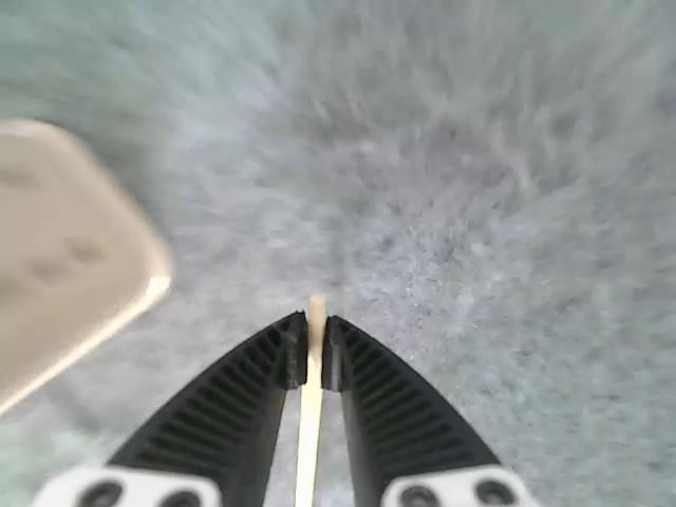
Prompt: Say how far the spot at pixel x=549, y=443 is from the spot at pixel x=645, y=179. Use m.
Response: 0.097

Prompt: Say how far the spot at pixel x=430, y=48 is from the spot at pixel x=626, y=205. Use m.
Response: 0.074

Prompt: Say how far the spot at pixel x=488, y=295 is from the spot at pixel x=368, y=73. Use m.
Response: 0.080

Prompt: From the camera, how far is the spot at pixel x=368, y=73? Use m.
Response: 0.137

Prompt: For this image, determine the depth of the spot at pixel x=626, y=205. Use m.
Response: 0.142

